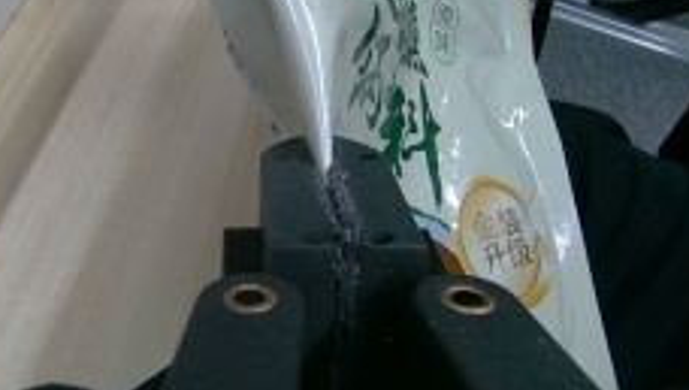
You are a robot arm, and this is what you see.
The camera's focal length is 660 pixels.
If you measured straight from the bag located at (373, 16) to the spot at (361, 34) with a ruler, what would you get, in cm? 0.7 centimeters
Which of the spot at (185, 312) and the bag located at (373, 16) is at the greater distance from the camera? the spot at (185, 312)
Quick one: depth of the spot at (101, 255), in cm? 17.3 centimeters
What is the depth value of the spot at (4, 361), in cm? 15.2 centimeters
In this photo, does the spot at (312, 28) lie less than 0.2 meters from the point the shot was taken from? yes
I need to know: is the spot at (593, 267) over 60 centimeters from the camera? no
